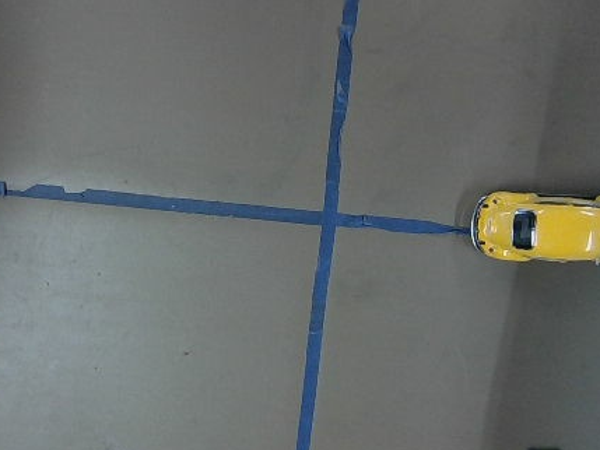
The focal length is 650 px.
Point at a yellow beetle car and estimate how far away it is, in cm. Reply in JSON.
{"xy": [516, 227], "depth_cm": 44.0}
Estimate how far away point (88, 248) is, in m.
0.470
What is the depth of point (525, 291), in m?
0.477
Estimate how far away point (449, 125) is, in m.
0.460
